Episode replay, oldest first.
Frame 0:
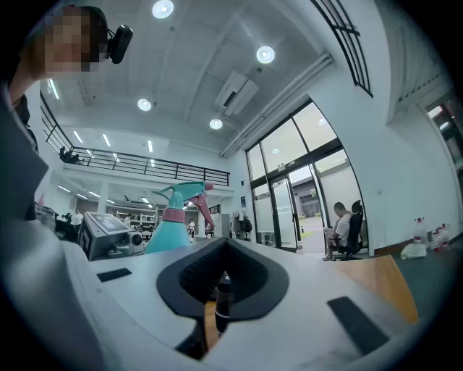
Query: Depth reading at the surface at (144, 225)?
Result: approx. 16.0 ft
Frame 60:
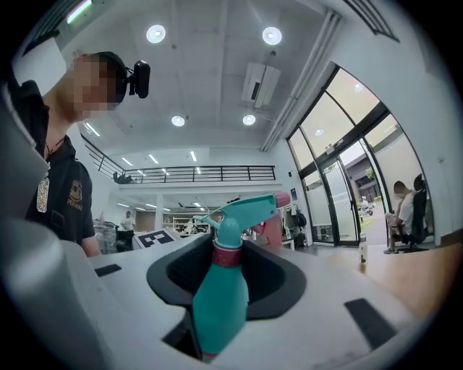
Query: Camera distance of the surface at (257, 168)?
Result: approx. 14.8 ft
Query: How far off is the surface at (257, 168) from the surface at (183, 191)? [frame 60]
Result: approx. 10.2 ft
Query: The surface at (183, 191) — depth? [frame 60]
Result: approx. 12.8 ft
